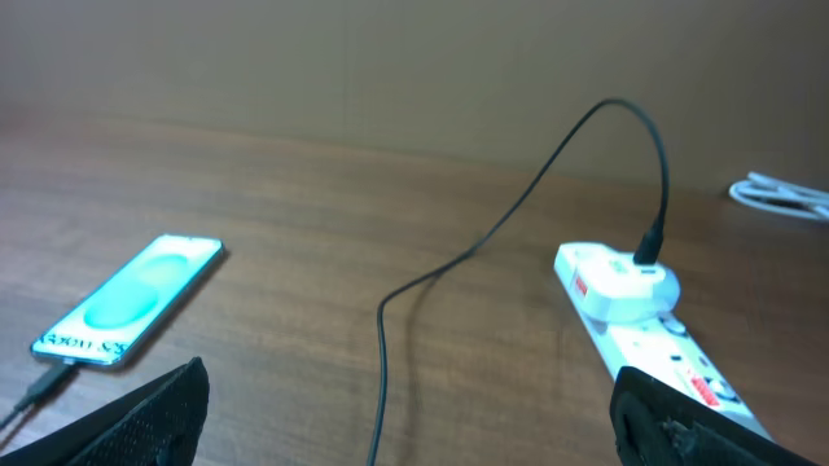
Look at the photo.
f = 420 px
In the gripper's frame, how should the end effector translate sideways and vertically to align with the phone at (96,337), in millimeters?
219 to the left and 115 down
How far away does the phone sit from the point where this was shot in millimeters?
288
